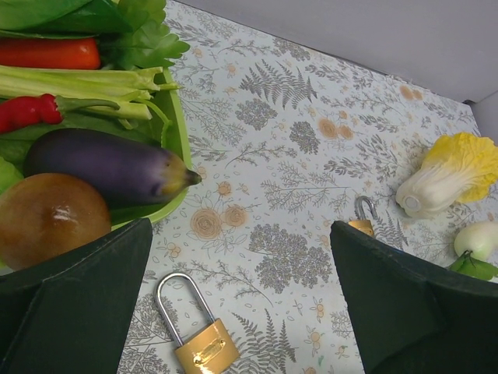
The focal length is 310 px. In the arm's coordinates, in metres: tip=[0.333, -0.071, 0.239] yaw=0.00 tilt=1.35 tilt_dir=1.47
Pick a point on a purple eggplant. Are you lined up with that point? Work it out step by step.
Purple eggplant: pixel (134, 173)
Spot straight below the gripper: (155, 285)
Error right in the picture ≈ -0.047 m
Error up in the picture ≈ 0.072 m
Picture right, in the arm's axes = (cos(yaw), sin(yaw)) = (cos(0.00), sin(0.00)) = (1.000, 0.000)
Picture up, in the arm's axes = (-sin(yaw), cos(yaw)) = (0.000, 1.000)
Move = error right × picture right + error up × picture up = -0.047 × (1.000, 0.000) + 0.072 × (0.000, 1.000) = (-0.047, 0.072) m
Goal = tip + move = (0.333, -0.071) + (-0.047, 0.072) = (0.286, 0.001) m
Distance to move = √((-0.047)² + 0.072²) = 0.086 m
Lined up (within 0.02 m)? 0.086 ≥ 0.02, so no
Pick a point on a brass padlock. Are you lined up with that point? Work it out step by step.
Brass padlock: pixel (366, 224)
Spot straight below the gripper: (155, 285)
Error right in the picture ≈ 0.300 m
Error up in the picture ≈ 0.108 m
Picture right, in the arm's axes = (cos(yaw), sin(yaw)) = (cos(0.00), sin(0.00)) = (1.000, 0.000)
Picture up, in the arm's axes = (-sin(yaw), cos(yaw)) = (0.000, 1.000)
Move = error right × picture right + error up × picture up = 0.300 × (1.000, 0.000) + 0.108 × (0.000, 1.000) = (0.300, 0.108) m
Goal = tip + move = (0.333, -0.071) + (0.300, 0.108) = (0.633, 0.037) m
Distance to move = √(0.300² + 0.108²) = 0.319 m
Lined up (within 0.02 m)? 0.319 ≥ 0.02, so no
